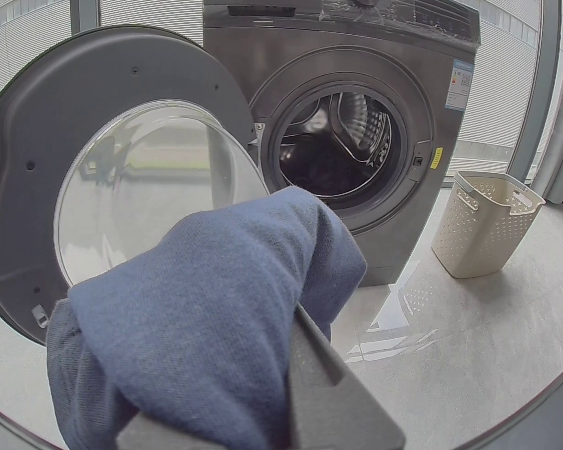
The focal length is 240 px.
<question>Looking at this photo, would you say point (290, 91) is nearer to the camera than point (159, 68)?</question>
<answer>No.</answer>
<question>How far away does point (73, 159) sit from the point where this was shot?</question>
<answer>About 15.2 cm.</answer>
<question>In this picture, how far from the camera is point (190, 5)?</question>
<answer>About 75.0 cm.</answer>
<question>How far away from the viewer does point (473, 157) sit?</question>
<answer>About 144.7 cm.</answer>
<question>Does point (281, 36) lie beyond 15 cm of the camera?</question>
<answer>Yes.</answer>
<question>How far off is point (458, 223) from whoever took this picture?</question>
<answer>About 78.8 cm.</answer>
